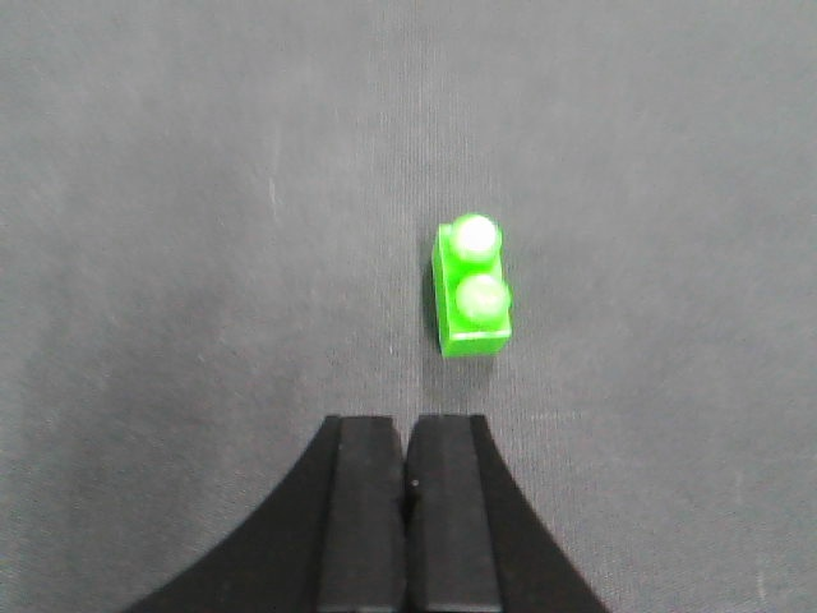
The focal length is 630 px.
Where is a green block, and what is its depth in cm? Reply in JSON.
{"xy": [472, 293], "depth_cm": 31.0}
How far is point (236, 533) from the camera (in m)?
0.080
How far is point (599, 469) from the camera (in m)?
0.331
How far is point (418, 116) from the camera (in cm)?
40.6
